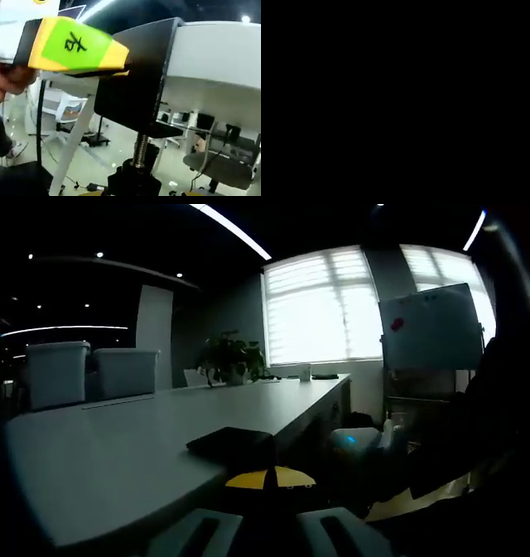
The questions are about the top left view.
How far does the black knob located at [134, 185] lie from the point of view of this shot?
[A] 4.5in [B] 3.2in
B
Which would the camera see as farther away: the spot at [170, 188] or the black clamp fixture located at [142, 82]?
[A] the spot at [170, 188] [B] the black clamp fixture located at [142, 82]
A
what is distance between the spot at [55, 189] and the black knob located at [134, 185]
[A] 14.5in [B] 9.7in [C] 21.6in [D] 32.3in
D
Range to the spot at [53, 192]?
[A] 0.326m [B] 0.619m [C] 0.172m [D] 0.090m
B
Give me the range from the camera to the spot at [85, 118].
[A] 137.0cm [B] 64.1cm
B
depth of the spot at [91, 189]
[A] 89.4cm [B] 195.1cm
A
